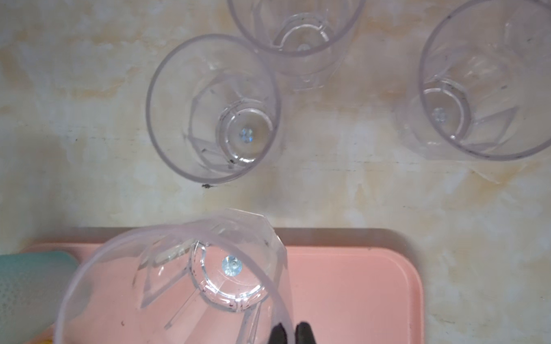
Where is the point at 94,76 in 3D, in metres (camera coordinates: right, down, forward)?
(-0.176, -0.087, 0.284)

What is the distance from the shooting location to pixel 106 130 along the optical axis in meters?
0.279

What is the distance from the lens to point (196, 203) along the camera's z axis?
0.852 ft

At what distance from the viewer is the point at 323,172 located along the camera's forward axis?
240mm

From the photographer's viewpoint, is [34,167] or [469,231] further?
[34,167]

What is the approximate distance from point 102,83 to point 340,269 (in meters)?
0.280

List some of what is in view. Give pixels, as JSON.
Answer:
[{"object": "clear faceted tumbler", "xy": [173, 310]}]

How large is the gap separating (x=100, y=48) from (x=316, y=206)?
255 mm

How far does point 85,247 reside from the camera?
27.1 cm

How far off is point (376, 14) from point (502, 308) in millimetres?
256

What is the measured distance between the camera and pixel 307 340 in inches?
3.19

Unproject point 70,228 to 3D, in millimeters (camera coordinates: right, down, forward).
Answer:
(-201, 53, 280)

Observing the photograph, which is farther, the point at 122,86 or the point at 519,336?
the point at 122,86

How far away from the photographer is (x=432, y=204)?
0.732 feet

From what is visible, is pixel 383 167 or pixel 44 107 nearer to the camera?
pixel 383 167

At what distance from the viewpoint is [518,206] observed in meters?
0.212

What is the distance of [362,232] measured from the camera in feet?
0.760

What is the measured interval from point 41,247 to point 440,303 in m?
0.374
